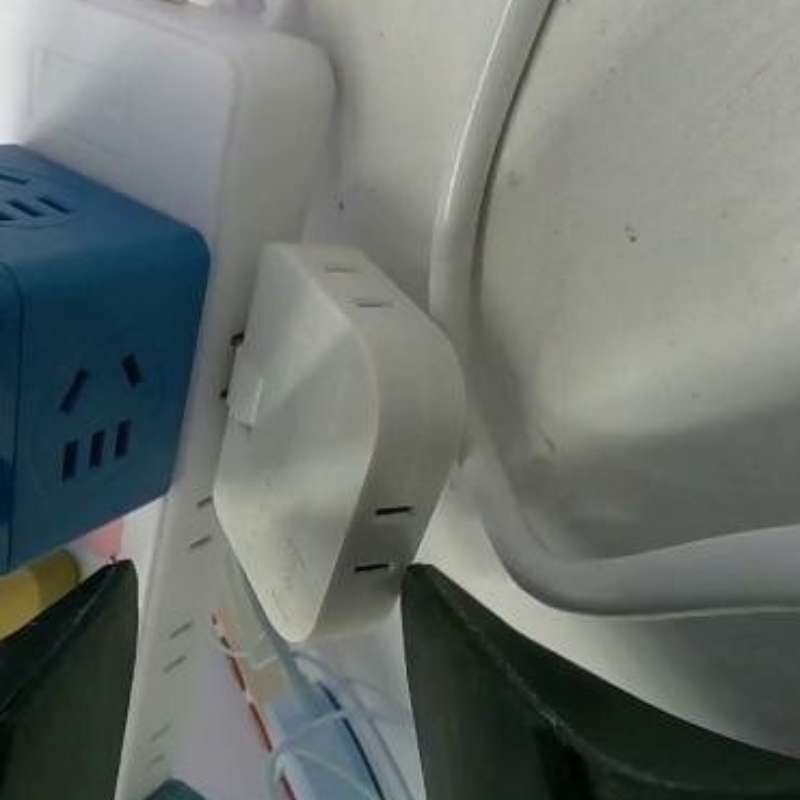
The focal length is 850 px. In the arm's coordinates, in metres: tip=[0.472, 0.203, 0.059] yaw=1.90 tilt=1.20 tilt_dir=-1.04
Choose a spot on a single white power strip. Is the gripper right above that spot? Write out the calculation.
Single white power strip: at (132, 59)
Spot straight below the gripper: (291, 576)
Offset right in the picture ≈ -0.076 m
Offset up in the picture ≈ 0.051 m
Picture right, in the arm's axes = (cos(yaw), sin(yaw)) = (cos(1.90), sin(1.90)) = (-0.323, 0.946)
Picture up, in the arm's axes = (-sin(yaw), cos(yaw)) = (-0.946, -0.323)
Move = offset right * picture right + offset up * picture up = -0.076 * (-0.323, 0.946) + 0.051 * (-0.946, -0.323) = (-0.024, -0.088) m
Target = tip + move = (0.472, 0.203) + (-0.024, -0.088) = (0.448, 0.115) m
Distance to move = sqrt((-0.024)^2 + (-0.088)^2) = 0.091 m
Lined up (within 0.02 m)? 0.091 >= 0.02, so no
